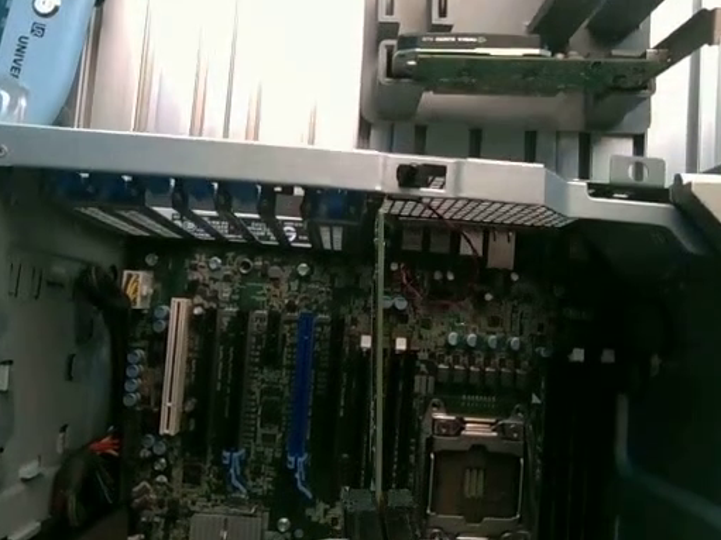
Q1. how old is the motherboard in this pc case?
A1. Can't tell from the photo.

Q2. What distance separates the point at (624, 324) from the camera? Use centimeters. Round it.
A2. 37

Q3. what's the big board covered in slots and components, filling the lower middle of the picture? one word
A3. Motherboard

Q4. How far into the scene is the cpu socket at (471, 467), counting from the camera? Use centimeters. Round it.
A4. 36

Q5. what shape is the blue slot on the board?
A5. It's a long, thin, straight bar.

